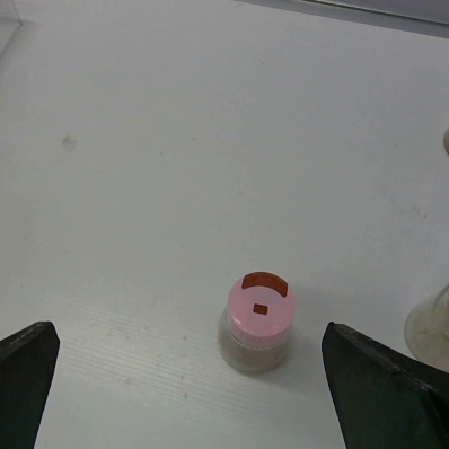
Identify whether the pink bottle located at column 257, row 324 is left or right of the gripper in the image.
Right, no doubt.
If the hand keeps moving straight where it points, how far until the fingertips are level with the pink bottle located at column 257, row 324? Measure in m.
About 0.084 metres.
